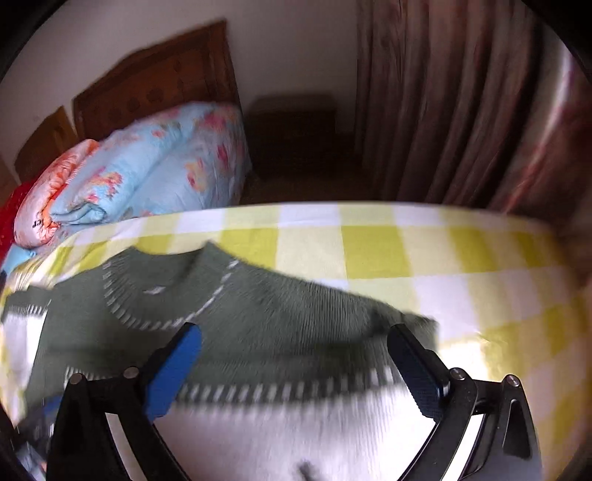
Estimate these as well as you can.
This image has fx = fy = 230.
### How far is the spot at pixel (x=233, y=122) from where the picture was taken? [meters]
Depth: 1.035 meters.

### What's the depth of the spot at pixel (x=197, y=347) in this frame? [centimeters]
10.0 centimeters.

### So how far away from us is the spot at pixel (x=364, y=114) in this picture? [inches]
It's 39.2 inches away.

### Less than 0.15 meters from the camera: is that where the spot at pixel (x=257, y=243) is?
No.

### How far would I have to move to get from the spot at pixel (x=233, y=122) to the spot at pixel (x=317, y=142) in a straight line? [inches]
Somewhere around 18.4 inches.

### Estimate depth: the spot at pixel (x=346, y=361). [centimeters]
It's roughly 12.3 centimeters from the lens.

